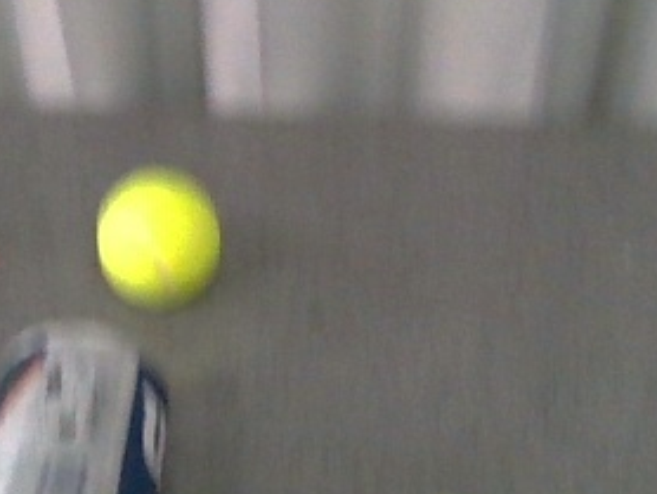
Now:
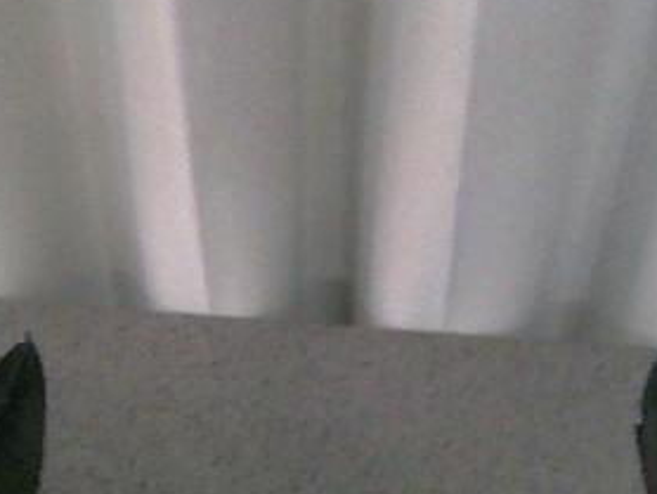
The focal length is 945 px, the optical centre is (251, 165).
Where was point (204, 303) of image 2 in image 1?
[69, 82]
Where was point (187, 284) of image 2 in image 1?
[56, 69]
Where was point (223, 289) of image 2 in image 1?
[85, 72]
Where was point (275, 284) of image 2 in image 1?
[128, 78]
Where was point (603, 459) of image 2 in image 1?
[369, 167]
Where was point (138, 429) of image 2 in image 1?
[11, 168]
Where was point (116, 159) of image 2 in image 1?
out of view
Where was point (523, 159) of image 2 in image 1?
out of view
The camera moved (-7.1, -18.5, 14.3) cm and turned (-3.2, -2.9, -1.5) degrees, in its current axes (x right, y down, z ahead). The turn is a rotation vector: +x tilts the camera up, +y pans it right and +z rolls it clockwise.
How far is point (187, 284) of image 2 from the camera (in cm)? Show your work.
Same point in image 1: (56, 69)
Lens distortion: small
Corrected for the turn = (56, 69) rotated by (3.2, 2.9, 1.5) degrees = (107, 12)
Shift in y = 12 − 284 = -272 px
Pixels from centre = 12 − 165 = -153 px
Depth = (focal length × move down − pixels from centre × move ahead) / shift = (945 × (-18.5) − (-153) × 14.3) / (-272) = (-17482.5 − (-2187.9)) / (-272) = -15294.6 / (-272) = 56.2 cm
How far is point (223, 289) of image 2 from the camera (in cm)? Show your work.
Same point in image 1: (85, 72)
Lens distortion: small
Corrected for the turn = (85, 72) rotated by (3.2, 2.9, 1.5) degrees = (136, 16)
Shift in y = 16 − 289 = -273 px
Pixels from centre = 16 − 165 = -149 px
Depth = (focal length × move down − pixels from centre × move ahead) / shift = (945 × (-18.5) − (-149) × 14.3) / (-273) = (-17482.5 − (-2130.7)) / (-273) = -15351.8 / (-273) = 56.2 cm
